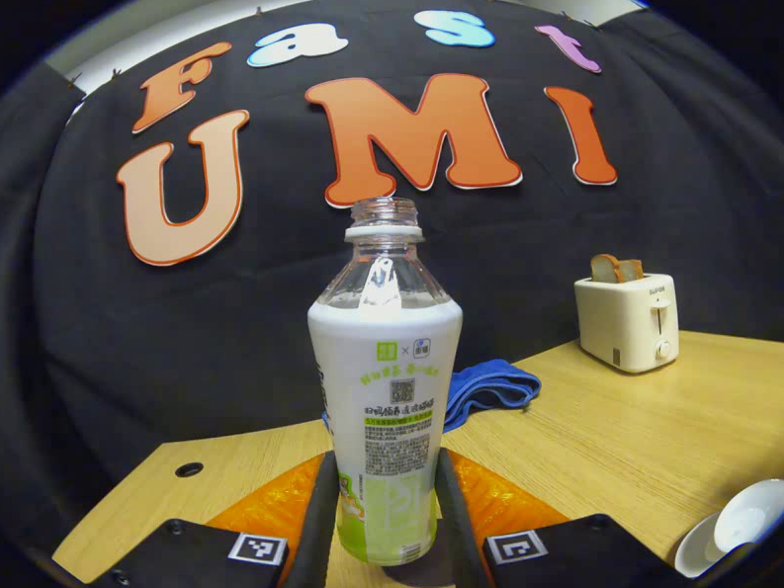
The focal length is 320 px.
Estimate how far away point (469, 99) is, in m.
0.43
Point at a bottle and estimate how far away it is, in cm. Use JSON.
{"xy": [385, 393], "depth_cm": 9.2}
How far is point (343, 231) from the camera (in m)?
0.45
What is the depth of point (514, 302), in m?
0.52
